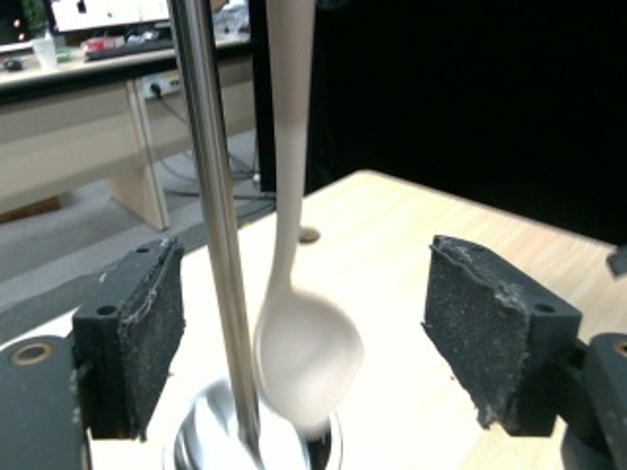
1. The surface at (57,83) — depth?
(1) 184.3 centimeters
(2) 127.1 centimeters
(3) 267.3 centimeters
2
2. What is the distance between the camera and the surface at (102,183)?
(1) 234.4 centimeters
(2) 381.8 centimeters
1
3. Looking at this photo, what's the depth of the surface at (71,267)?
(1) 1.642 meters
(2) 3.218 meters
1
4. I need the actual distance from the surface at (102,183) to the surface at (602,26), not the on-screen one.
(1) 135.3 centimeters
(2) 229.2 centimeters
2
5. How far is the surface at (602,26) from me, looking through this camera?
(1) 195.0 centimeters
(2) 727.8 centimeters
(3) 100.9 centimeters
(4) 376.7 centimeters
3
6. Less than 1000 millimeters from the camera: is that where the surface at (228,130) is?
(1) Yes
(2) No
2
